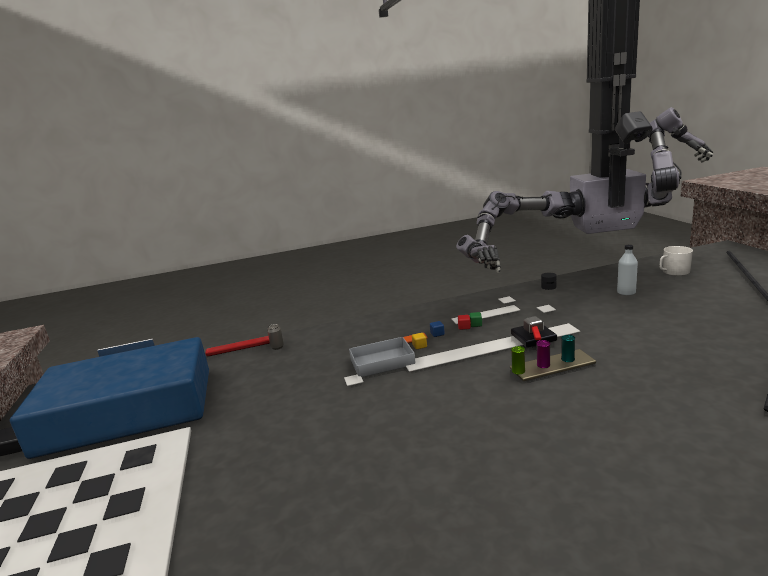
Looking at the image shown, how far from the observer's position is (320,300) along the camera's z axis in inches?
197.95

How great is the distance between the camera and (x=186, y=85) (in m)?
5.957

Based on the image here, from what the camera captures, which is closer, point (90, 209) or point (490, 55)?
point (90, 209)

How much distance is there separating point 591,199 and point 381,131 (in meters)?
4.712

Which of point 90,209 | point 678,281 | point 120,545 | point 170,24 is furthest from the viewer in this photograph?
point 90,209

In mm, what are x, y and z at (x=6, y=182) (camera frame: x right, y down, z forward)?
(-4239, -1185, 5820)

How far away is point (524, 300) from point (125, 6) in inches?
221.02

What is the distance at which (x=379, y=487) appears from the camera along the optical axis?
135.6 cm

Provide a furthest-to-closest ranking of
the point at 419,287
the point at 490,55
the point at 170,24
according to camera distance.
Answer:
1. the point at 490,55
2. the point at 170,24
3. the point at 419,287

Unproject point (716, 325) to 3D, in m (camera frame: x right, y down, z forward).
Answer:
(1.253, 0.141, 1.954)

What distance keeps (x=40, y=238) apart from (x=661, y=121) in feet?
21.329

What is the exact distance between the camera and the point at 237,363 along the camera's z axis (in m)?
2.111

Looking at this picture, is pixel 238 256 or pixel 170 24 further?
pixel 238 256

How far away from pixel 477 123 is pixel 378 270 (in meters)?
2.722

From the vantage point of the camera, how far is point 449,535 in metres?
1.186

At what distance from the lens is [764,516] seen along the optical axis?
113.7 centimetres

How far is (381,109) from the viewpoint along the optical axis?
6.582m

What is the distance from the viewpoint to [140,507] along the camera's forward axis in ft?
4.460

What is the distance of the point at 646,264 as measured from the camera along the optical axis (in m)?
2.618

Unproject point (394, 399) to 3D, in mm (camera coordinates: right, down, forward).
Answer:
(35, 373, 1734)

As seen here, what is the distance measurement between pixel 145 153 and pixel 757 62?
642.4 centimetres

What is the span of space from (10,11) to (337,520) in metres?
6.508
